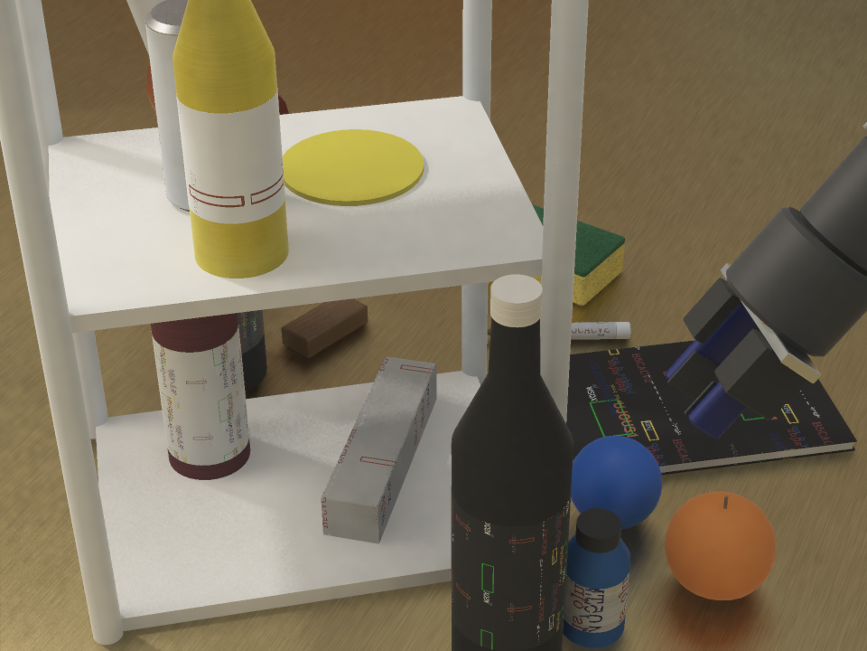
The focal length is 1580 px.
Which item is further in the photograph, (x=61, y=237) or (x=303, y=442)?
(x=303, y=442)

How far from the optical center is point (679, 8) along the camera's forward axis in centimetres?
195.8

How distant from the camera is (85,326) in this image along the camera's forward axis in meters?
0.96

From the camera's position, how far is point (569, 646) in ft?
3.59

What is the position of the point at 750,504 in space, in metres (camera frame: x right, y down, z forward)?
(0.223, 0.125, 1.114)

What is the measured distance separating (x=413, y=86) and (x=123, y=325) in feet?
2.90

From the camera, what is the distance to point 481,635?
3.400 feet

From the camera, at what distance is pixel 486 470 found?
95.7cm

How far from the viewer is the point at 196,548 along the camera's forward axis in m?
1.16

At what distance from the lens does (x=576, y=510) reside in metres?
1.21

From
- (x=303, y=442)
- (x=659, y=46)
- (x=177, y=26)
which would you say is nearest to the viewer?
(x=177, y=26)

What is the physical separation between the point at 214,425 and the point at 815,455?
47.4 cm

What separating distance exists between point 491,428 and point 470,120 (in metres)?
0.29

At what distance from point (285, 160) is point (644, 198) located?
57.9cm

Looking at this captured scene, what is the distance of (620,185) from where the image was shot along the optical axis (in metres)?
1.61

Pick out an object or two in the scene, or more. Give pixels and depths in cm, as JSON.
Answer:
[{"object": "bottle", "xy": [202, 395], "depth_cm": 117.5}]

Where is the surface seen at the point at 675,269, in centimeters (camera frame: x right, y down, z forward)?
(22.7, -5.2, 148.0)
